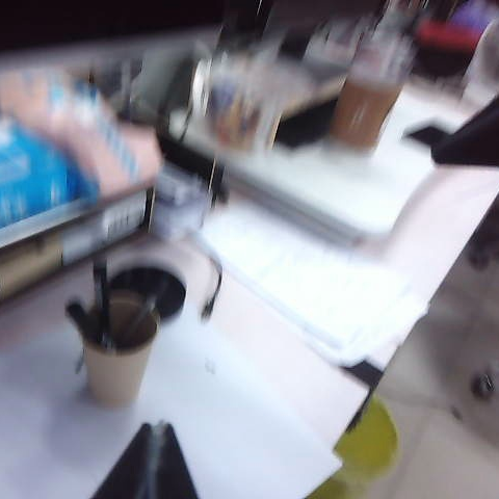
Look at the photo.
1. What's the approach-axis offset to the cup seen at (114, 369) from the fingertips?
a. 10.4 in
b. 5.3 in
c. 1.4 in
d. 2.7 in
a. 10.4 in
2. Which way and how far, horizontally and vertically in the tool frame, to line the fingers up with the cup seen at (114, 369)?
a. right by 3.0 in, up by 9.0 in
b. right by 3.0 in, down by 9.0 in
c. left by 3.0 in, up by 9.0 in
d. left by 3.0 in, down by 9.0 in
d. left by 3.0 in, down by 9.0 in
